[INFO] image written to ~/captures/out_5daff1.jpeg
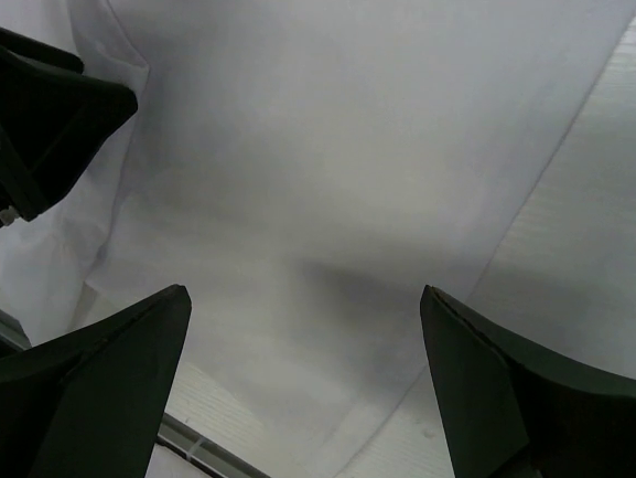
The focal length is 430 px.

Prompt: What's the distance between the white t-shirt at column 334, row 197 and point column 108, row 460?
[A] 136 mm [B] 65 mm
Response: [A] 136 mm

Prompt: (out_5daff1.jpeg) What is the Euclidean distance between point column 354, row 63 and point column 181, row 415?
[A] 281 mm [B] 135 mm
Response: [A] 281 mm

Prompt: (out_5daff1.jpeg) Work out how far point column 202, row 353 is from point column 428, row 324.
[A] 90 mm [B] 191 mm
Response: [B] 191 mm

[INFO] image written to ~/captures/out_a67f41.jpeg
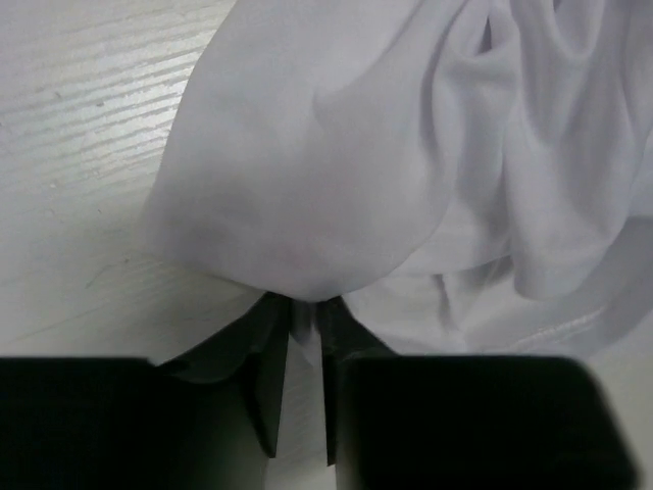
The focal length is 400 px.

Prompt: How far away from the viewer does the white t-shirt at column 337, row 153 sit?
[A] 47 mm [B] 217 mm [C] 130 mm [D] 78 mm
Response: [C] 130 mm

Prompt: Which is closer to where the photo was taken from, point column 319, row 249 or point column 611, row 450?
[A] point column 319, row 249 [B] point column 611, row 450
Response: [B] point column 611, row 450

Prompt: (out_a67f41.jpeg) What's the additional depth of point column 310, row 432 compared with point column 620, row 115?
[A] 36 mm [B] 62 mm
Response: [A] 36 mm

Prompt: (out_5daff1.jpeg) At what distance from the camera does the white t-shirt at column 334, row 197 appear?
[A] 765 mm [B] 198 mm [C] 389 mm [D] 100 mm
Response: [B] 198 mm

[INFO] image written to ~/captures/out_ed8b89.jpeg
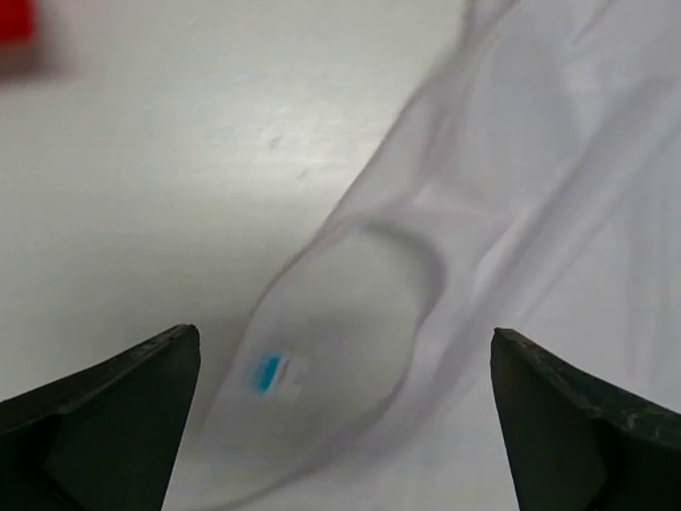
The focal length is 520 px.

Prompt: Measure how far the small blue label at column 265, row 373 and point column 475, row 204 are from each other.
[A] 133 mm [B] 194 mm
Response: [A] 133 mm

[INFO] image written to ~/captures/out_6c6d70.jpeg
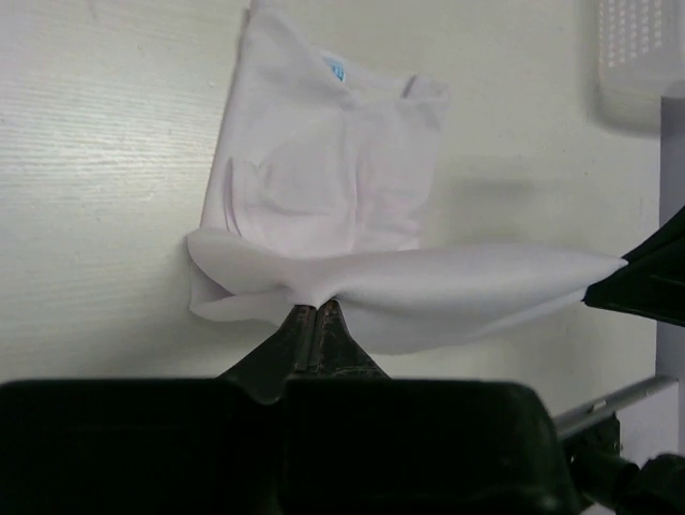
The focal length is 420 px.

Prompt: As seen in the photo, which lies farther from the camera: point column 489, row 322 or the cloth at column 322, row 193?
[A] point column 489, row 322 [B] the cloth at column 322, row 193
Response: [B] the cloth at column 322, row 193

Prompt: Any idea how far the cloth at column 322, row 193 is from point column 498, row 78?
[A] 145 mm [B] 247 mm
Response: [B] 247 mm

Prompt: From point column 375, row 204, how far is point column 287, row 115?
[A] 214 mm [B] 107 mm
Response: [B] 107 mm

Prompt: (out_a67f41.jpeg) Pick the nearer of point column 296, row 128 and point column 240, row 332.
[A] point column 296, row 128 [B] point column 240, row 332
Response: [B] point column 240, row 332

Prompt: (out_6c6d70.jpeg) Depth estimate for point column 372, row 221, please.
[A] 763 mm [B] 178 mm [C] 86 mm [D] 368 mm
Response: [D] 368 mm

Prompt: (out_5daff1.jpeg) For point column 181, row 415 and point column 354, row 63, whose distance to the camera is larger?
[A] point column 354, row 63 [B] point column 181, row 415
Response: [B] point column 181, row 415

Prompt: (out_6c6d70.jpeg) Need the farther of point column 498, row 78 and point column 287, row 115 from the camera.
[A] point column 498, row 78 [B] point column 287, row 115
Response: [A] point column 498, row 78

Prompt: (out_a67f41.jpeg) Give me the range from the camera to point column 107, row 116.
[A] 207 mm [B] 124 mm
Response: [B] 124 mm

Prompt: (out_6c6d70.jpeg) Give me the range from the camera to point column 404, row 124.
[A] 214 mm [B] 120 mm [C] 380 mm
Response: [C] 380 mm

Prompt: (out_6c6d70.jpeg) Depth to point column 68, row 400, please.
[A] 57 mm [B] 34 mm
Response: [B] 34 mm

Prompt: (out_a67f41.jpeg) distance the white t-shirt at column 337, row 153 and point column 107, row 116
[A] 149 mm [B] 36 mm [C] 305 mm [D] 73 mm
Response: [D] 73 mm

